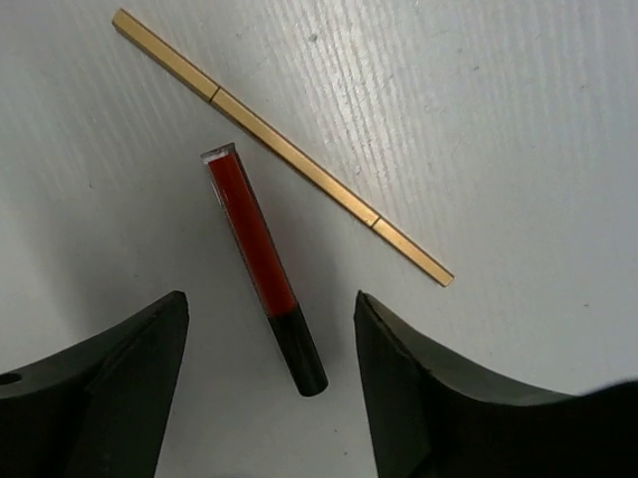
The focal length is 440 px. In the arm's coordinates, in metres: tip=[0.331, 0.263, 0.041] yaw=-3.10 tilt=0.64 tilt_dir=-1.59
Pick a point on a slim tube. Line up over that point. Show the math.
Slim tube: pixel (264, 264)
Spot straight below the gripper: (269, 285)
Offset right in the picture: about -0.002 m
Offset up in the picture: about 0.008 m
Picture right, in the arm's axes = (cos(yaw), sin(yaw)) = (cos(-3.10), sin(-3.10)) = (-0.999, -0.042)
Picture up, in the arm's axes = (-sin(yaw), cos(yaw)) = (0.042, -0.999)
Move = offset right * picture right + offset up * picture up = -0.002 * (-0.999, -0.042) + 0.008 * (0.042, -0.999) = (0.002, -0.008) m
New position = tip + move = (0.331, 0.263) + (0.002, -0.008) = (0.333, 0.255) m
Length of the move = sqrt(0.002^2 + (-0.008)^2) = 0.008 m
Lined up before the move (within 0.02 m)? 0.008 < 0.02, so yes
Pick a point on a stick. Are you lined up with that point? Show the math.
Stick: pixel (282, 147)
Spot straight below the gripper: (269, 285)
Offset right in the picture: about 0.004 m
Offset up in the picture: about 0.051 m
Picture right, in the arm's axes = (cos(yaw), sin(yaw)) = (cos(-3.10), sin(-3.10)) = (-0.999, -0.042)
Picture up, in the arm's axes = (-sin(yaw), cos(yaw)) = (0.042, -0.999)
Move = offset right * picture right + offset up * picture up = 0.004 * (-0.999, -0.042) + 0.051 * (0.042, -0.999) = (-0.002, -0.051) m
New position = tip + move = (0.331, 0.263) + (-0.002, -0.051) = (0.329, 0.212) m
Length of the move = sqrt((-0.002)^2 + (-0.051)^2) = 0.051 m
Lined up (within 0.02 m)? 0.051 >= 0.02, so no
